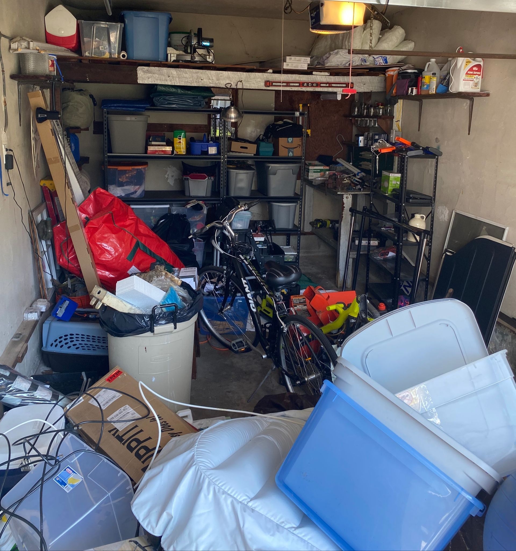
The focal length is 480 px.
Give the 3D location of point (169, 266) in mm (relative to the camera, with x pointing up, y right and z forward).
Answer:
(64, -655, 3533)

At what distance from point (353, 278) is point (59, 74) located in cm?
286

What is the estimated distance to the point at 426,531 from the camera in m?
1.00

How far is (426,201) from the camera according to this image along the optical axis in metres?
3.67

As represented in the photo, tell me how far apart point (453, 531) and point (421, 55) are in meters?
2.70

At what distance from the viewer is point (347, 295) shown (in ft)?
10.2

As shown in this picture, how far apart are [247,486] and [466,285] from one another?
102 inches

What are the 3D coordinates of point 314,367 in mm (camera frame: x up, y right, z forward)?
(-517, 314, 2666)

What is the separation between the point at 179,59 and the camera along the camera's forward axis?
156 inches

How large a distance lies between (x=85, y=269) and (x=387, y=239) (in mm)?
3076

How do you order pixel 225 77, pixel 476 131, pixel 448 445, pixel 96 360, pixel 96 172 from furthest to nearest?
pixel 96 172, pixel 225 77, pixel 476 131, pixel 96 360, pixel 448 445

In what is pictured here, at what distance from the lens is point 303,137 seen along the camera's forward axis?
15.0 ft

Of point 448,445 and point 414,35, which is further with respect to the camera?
point 414,35

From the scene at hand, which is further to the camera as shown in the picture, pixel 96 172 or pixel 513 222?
pixel 96 172

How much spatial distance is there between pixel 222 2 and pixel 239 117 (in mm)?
1079

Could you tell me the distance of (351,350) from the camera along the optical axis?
146cm

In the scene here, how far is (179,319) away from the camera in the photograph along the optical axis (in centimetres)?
232

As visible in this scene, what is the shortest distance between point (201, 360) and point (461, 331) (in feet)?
7.09

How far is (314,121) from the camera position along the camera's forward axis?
528 centimetres

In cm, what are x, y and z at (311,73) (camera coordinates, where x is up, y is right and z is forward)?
(182, 48, 428)

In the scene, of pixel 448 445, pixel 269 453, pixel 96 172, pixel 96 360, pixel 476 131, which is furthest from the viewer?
pixel 96 172

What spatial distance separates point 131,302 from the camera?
2328 mm

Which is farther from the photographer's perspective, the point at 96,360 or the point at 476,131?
the point at 476,131
